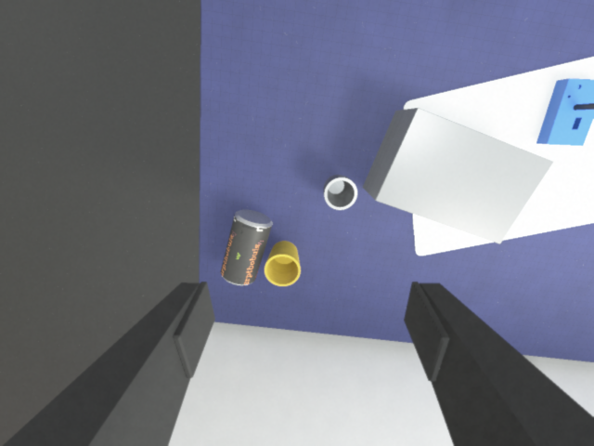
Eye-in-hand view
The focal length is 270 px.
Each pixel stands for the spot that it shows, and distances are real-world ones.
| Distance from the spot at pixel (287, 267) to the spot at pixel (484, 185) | 34 centimetres |
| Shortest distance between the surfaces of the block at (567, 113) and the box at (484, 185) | 4 centimetres |
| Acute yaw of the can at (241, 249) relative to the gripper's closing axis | 71 degrees |
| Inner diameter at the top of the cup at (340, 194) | 4 centimetres |
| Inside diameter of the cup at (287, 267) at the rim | 5 centimetres |
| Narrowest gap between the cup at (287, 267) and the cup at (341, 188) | 11 centimetres |
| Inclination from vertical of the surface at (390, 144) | 0 degrees |
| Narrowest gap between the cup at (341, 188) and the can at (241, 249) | 10 centimetres |
